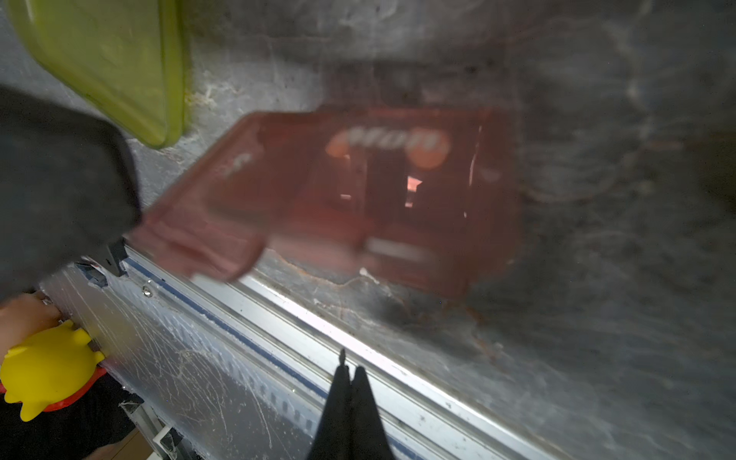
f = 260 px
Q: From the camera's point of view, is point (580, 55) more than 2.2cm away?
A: yes
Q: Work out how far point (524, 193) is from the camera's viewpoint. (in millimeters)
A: Roughly 68mm from the viewpoint.
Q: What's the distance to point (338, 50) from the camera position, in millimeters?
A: 72mm, roughly.
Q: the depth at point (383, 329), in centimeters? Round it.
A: Approximately 11cm.
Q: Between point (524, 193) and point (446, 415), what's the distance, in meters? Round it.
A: approx 0.11m
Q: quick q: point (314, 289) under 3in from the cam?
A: no
